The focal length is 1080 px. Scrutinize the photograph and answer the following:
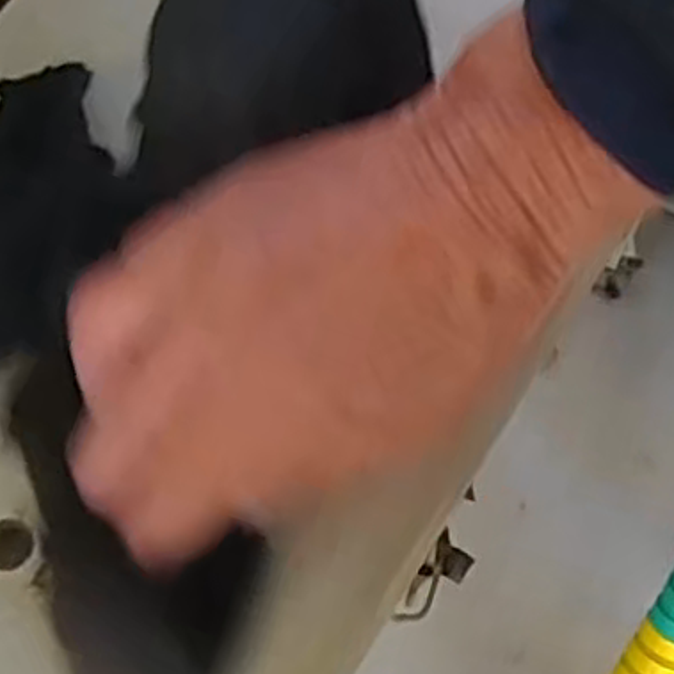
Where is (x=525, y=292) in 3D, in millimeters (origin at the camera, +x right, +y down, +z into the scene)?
(45, -10, 255)

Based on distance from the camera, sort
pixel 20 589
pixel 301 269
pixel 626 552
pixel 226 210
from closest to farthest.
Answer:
pixel 301 269
pixel 226 210
pixel 20 589
pixel 626 552

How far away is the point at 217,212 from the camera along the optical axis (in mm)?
280

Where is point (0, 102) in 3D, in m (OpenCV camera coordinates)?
(-0.111, -0.078, 0.363)

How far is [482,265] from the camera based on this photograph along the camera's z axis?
0.818 ft

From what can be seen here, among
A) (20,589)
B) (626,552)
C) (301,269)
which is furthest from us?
(626,552)

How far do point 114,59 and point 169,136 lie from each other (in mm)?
71

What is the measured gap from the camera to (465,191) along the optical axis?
0.817 ft

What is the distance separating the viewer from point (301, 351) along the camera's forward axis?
247 millimetres

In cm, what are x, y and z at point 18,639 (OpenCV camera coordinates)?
(-9.0, 8.5, 30.4)

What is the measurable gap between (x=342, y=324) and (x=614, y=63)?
0.274ft

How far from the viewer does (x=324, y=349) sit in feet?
0.811

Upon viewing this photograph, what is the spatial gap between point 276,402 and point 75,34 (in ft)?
0.623

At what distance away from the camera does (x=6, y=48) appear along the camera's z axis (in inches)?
14.87

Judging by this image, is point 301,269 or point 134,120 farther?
point 134,120

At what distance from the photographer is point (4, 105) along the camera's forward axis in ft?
1.188

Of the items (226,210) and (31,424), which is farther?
(31,424)

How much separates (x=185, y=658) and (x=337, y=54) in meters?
0.171

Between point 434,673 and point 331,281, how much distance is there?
90.4cm

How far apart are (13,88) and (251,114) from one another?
0.336 ft

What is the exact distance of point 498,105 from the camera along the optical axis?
25.0 centimetres

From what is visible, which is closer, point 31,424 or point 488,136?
point 488,136

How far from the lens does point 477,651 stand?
1.083 meters
